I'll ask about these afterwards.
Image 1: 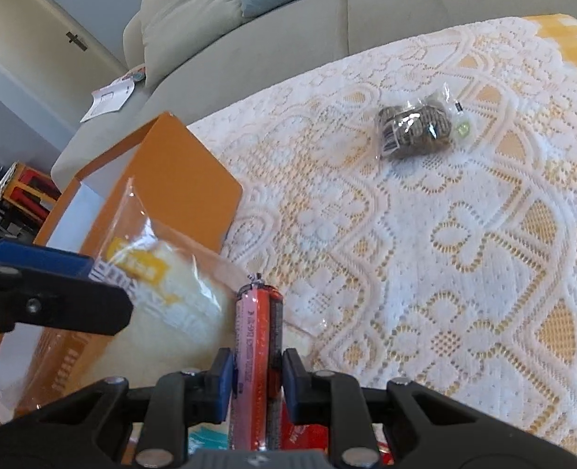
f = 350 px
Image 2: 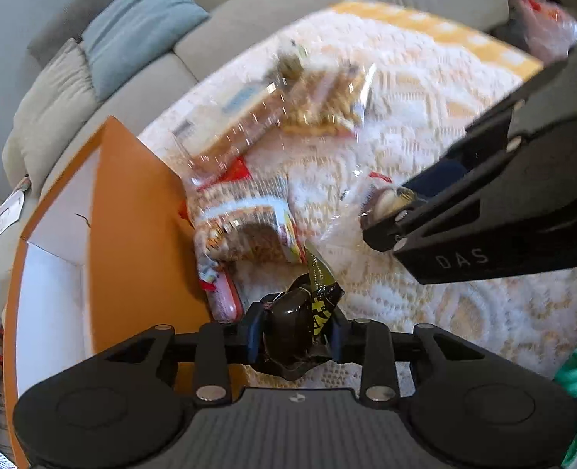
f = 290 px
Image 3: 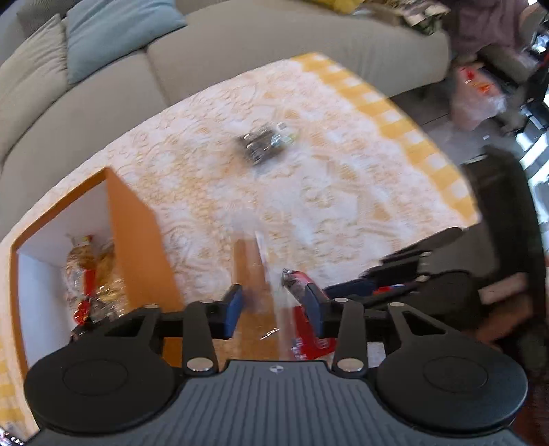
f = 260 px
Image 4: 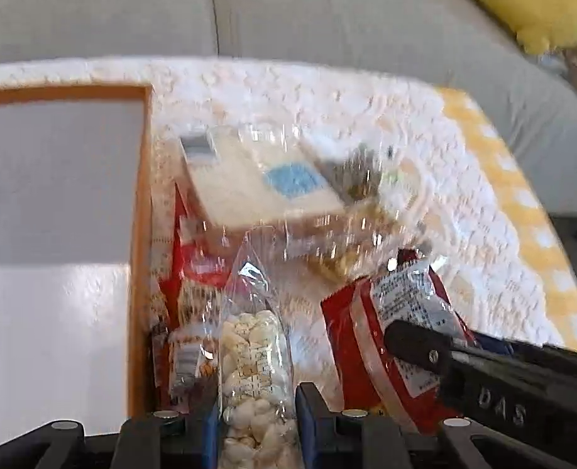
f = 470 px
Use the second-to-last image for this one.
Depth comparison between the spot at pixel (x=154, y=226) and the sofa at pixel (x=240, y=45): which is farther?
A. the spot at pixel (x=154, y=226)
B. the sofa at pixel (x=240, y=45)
B
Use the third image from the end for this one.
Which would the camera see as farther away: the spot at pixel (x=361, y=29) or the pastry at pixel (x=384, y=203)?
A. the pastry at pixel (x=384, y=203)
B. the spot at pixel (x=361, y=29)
B
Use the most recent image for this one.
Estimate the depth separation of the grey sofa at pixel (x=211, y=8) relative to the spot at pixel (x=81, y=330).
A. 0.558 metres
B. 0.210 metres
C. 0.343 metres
C
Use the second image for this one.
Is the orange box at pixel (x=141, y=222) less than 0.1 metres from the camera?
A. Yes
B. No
B
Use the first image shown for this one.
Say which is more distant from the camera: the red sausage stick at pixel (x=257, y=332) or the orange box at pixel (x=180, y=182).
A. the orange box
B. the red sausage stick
A
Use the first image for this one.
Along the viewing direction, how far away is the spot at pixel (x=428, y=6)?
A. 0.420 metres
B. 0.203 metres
A
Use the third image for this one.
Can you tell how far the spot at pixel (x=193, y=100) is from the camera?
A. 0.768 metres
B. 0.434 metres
B
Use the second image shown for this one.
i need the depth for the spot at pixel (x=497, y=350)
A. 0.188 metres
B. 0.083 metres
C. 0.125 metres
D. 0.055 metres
C
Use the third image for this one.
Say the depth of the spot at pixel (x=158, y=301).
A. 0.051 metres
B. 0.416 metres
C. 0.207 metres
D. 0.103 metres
C
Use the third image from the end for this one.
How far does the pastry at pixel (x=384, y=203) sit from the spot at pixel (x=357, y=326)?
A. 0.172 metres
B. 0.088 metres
B
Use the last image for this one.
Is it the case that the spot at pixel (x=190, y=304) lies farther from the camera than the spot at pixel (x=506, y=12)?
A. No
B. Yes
A
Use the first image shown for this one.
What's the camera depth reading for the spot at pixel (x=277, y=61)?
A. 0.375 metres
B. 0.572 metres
B
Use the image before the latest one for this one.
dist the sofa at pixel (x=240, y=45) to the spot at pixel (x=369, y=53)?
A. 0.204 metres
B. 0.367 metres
B
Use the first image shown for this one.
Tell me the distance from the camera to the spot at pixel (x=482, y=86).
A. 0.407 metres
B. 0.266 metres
B
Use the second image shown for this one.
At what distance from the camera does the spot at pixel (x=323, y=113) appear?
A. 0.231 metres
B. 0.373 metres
A
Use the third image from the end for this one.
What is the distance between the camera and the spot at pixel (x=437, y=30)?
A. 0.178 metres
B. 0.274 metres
B
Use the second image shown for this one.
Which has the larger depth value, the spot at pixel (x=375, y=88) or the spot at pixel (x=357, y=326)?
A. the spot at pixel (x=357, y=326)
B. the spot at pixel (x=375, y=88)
B
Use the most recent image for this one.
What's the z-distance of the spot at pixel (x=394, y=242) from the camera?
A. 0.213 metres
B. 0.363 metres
B
